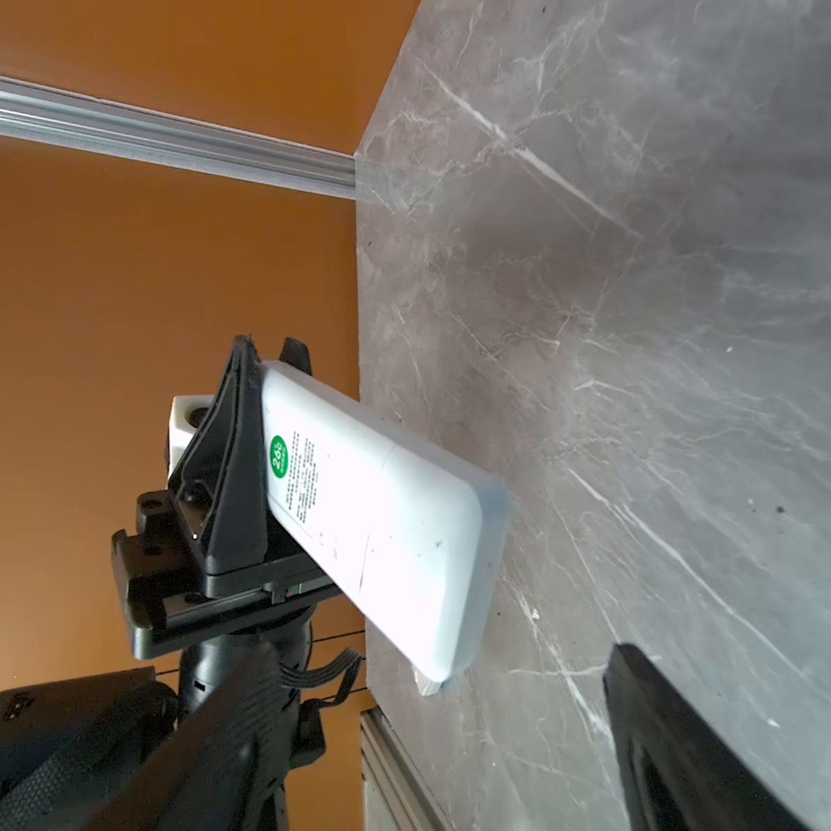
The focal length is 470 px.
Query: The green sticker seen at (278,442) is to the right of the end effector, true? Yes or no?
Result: no
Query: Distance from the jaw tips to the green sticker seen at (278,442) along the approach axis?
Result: I'd say 8.8 centimeters.
